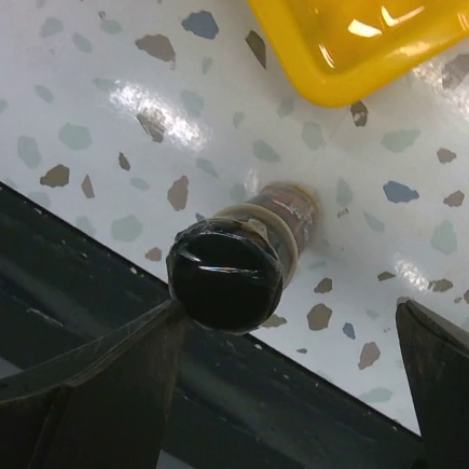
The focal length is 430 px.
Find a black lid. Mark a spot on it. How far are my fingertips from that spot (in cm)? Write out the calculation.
Where the fingertips would meet: pixel (289, 311), depth ~ 14.9 cm
Black lid: pixel (223, 269), depth ~ 13.2 cm
Forward = object depth - fingertip depth = 13.2 - 14.9 = -1.7 cm
Right of the fingertips ~ -2.0 cm
Down from the fingertips ~ -1.5 cm
Total distance = sqrt(forward**2 + right**2 + down**2) = sqrt((-1.7)**2 + (-2.0)**2 + (-1.5)**2) = 3.0 cm
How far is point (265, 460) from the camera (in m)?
0.295
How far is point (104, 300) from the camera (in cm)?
26.7
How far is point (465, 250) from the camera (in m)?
0.240
